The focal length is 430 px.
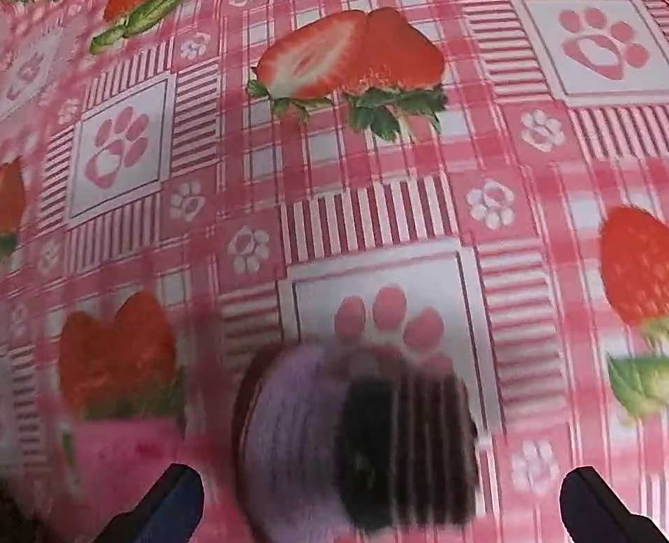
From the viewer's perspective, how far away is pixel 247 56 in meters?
0.205

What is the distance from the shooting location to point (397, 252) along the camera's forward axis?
0.165 metres

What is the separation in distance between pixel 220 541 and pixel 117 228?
0.158 m

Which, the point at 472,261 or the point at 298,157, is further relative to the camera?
the point at 298,157

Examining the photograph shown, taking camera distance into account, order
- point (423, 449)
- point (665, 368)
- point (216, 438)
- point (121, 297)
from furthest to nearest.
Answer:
point (121, 297) > point (216, 438) > point (665, 368) > point (423, 449)

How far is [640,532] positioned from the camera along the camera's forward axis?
0.189ft

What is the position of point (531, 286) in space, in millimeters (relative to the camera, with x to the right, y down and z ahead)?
(74, 4, 150)

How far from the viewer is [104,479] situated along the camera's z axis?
0.176 m

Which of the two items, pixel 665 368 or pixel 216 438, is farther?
pixel 216 438

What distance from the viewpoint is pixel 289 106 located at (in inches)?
7.53

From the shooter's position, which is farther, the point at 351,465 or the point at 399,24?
the point at 399,24

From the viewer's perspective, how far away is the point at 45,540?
7.06 inches

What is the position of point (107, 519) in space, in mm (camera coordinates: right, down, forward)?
(-122, 120, 172)

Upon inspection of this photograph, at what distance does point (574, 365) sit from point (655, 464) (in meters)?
0.057

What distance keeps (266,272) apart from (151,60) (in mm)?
165

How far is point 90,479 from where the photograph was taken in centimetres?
17.8

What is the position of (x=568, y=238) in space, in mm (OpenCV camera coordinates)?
(90, -16, 150)

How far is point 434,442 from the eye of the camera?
0.102 meters

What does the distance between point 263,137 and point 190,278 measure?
71mm

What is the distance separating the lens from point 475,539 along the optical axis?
13.5 centimetres

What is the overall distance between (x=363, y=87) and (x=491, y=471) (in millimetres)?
171

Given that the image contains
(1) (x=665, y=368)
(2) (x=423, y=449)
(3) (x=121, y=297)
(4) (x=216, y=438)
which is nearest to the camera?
(2) (x=423, y=449)
